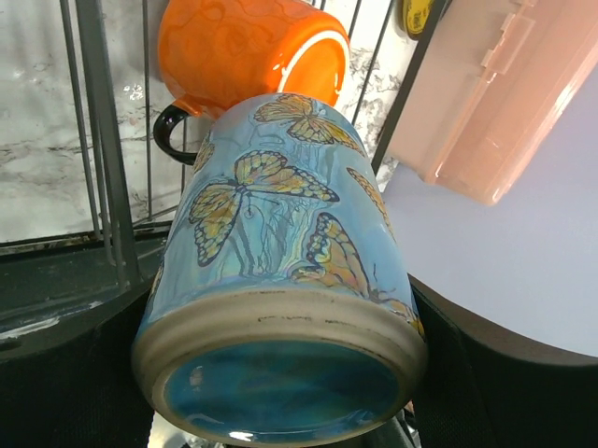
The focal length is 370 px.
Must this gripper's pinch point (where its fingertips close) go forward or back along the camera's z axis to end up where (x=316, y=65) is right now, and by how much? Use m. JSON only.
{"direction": "forward", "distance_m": 0.051}

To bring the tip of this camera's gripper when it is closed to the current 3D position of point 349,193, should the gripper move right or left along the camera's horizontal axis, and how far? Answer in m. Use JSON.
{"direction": "right", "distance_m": 0.021}

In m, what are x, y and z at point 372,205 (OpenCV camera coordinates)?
(0.021, -0.007, 0.111)

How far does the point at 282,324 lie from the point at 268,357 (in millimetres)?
12

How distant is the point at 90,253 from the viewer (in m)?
0.29

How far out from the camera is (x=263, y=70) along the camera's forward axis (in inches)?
7.07

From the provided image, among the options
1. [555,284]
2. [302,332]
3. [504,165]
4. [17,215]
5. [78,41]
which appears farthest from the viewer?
[555,284]

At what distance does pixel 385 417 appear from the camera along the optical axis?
0.10m

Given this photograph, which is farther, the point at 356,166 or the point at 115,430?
the point at 356,166

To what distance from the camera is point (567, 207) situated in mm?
652

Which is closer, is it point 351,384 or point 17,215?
point 351,384

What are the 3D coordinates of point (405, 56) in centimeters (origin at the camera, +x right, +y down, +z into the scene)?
(15.1, -25.2, 53.1)

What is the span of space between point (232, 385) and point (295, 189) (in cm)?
5.3

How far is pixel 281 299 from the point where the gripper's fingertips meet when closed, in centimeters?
7.5

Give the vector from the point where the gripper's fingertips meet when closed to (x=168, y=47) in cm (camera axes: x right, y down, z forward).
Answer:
(-7.1, -12.4, 6.1)

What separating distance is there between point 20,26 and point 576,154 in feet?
2.55

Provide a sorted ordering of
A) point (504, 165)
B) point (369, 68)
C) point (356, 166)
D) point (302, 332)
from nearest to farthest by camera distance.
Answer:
point (302, 332), point (356, 166), point (369, 68), point (504, 165)

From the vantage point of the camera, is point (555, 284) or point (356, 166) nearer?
point (356, 166)

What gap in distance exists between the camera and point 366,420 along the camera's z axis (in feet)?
0.34

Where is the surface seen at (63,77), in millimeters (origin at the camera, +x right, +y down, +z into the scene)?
(-135, -86, 205)

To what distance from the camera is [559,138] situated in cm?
64.9

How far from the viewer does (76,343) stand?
77 mm

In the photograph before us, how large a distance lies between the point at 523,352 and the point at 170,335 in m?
0.07

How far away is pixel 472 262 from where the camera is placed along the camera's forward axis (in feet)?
2.45

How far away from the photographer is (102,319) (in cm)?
9.0

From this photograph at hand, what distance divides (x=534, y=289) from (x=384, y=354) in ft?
2.47

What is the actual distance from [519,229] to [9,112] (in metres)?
0.77
